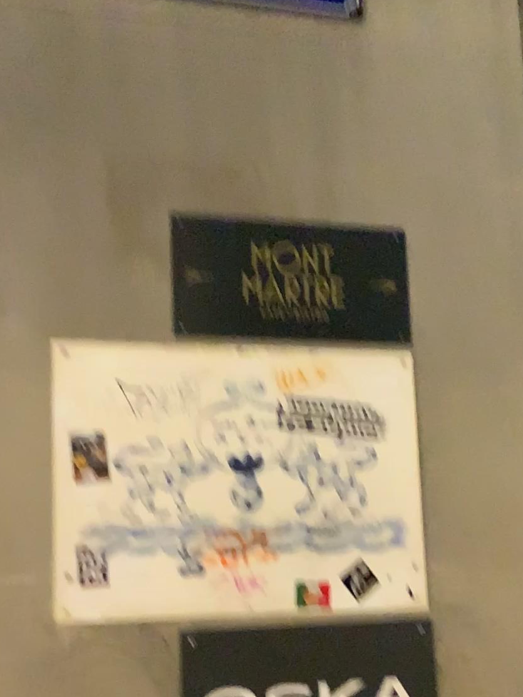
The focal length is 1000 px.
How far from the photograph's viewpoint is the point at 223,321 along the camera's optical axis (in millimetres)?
2150

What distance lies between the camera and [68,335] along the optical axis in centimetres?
205

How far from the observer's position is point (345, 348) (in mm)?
2217

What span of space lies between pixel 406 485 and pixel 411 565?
175 millimetres

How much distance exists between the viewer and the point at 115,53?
7.33ft

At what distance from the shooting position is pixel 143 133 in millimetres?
2209

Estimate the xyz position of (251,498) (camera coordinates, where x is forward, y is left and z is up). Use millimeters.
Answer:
(2072, 20, -317)

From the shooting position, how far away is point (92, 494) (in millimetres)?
1984

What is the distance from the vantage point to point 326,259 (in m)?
2.25

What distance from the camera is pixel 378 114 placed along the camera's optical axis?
7.83 ft

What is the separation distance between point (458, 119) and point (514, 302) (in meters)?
0.46

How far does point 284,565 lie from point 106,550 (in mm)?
376

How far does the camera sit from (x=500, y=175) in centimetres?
245

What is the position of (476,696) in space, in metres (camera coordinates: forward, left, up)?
(2.12, -0.47, -0.76)

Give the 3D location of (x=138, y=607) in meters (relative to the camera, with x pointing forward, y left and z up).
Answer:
(1.95, 0.24, -0.52)
